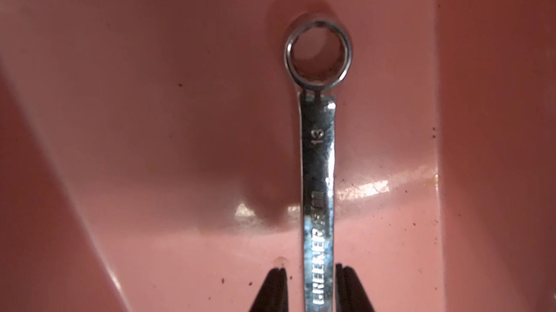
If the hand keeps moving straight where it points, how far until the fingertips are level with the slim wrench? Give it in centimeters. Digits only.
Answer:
2.2
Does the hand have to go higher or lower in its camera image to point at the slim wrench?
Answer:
up
